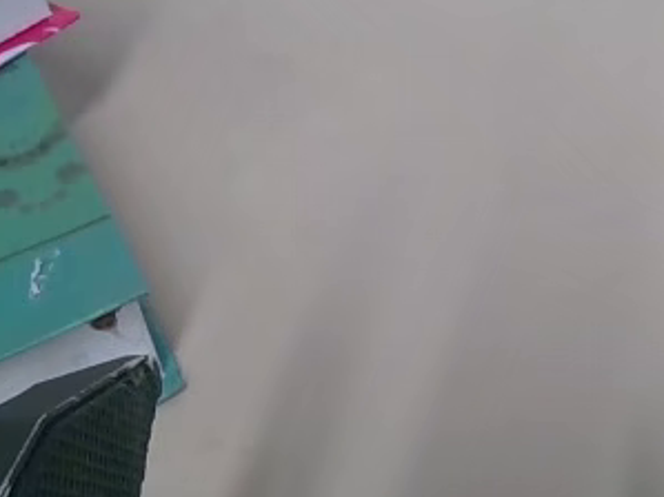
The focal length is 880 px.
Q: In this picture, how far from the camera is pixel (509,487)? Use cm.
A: About 15.7 cm
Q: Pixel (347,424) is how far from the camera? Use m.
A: About 0.171 m
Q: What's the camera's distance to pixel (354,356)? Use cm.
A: About 18.3 cm
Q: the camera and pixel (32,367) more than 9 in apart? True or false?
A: False
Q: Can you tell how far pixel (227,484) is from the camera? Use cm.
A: About 16.4 cm
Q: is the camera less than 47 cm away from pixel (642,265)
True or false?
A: True
